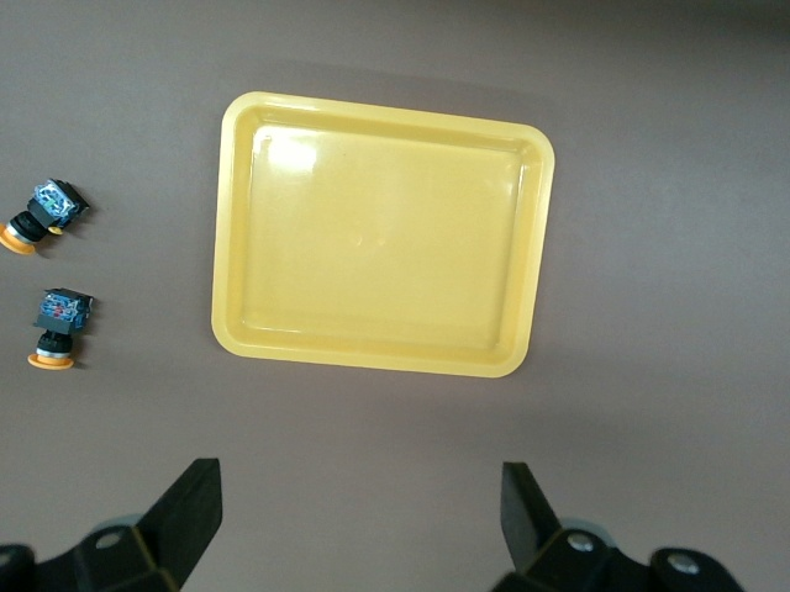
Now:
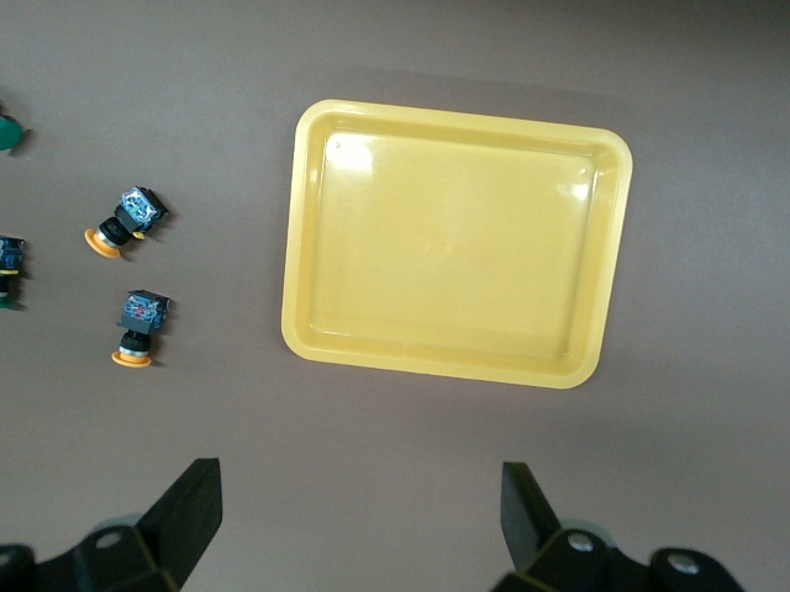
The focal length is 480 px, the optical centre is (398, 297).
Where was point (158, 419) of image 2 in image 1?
[83, 424]
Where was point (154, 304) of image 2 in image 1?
[75, 302]
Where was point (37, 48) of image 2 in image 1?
out of view
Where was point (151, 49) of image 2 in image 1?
[63, 34]
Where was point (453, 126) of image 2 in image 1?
[382, 120]
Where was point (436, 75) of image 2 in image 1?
[365, 70]
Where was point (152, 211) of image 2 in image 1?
[69, 205]
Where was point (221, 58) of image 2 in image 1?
[142, 46]
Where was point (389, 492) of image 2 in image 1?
[328, 487]
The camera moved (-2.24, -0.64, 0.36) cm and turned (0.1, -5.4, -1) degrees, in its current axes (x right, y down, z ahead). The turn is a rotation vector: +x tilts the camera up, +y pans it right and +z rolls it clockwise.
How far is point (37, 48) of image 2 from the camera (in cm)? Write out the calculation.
Match in image 1: out of view, so can't triangulate
Depth ≈ 49.5 cm
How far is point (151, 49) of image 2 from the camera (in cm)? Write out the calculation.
Match in image 1: (63, 34)
Lens distortion: small
Corrected for the turn = (63, 34) rotated by (-0.1, 5.4, 1) degrees = (131, 45)
Parallax in x = 131 - 151 = -20 px
Pixels from centre = 131 - 398 = -267 px
Depth = (focal length · move right - pixels from centre · move ahead) / parallax = (480 · (-2.24) - (-267) · 0.36) / (-20) = (-1075.2 - (-96.12)) / (-20) = -979.08 / (-20) = 49.0 cm
